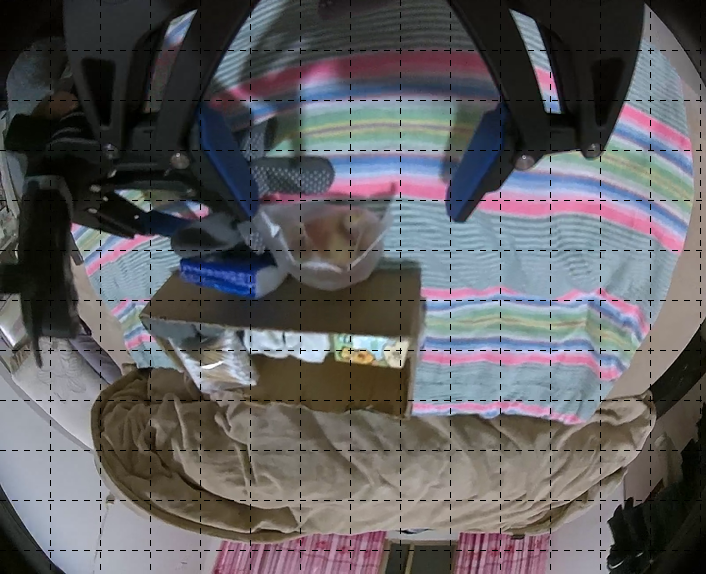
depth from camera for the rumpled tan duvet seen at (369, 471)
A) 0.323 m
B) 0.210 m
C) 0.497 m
A)
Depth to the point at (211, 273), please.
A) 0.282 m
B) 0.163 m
B)
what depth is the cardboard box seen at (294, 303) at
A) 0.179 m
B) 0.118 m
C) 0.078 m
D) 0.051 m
A)
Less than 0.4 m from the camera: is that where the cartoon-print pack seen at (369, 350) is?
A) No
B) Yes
B)
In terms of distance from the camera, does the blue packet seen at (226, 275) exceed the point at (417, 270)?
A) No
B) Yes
A)
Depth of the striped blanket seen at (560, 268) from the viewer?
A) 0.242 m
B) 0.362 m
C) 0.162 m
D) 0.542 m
C)
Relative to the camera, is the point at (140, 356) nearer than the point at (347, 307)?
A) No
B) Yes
A)
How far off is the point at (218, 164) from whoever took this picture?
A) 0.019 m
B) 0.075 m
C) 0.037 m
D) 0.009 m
B)
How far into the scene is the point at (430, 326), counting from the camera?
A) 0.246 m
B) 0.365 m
A)
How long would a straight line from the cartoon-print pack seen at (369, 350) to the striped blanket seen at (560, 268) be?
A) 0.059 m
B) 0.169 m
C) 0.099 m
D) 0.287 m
B)
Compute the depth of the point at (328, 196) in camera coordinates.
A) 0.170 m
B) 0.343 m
A)
